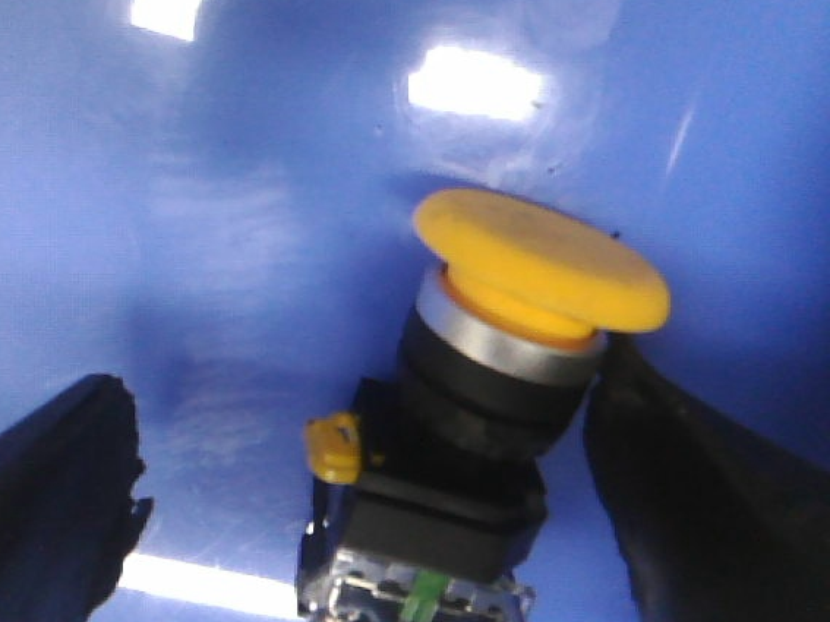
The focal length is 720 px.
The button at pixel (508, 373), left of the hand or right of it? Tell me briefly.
Right!
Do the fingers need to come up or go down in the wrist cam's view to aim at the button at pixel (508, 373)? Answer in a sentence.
It's up.
